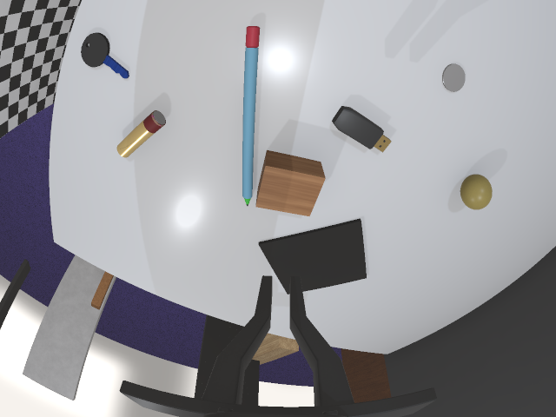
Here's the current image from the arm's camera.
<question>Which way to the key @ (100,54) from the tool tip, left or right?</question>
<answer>Left.</answer>
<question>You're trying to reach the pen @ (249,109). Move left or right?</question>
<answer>Left.</answer>
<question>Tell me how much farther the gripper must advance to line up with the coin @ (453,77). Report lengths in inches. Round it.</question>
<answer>3in.</answer>
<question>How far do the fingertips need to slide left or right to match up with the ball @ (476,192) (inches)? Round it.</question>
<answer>7in to the right.</answer>
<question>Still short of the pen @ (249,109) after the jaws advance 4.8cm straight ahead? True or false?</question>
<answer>True.</answer>
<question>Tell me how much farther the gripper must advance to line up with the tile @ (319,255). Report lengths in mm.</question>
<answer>111mm.</answer>
